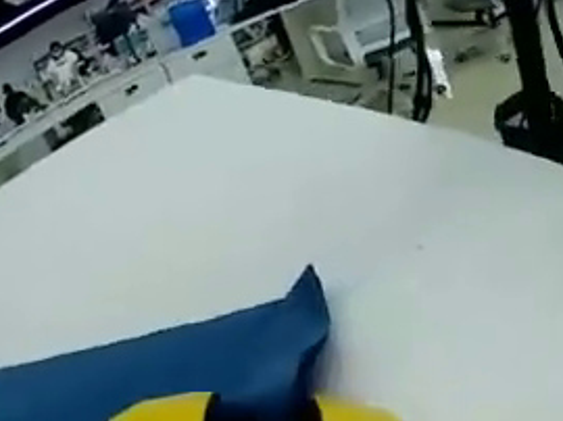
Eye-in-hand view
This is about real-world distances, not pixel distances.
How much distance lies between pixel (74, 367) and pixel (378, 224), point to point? About 18.6 centimeters
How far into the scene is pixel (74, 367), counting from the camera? About 21.7 centimeters
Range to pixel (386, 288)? About 18.5 centimeters
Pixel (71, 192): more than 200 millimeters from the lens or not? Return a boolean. True
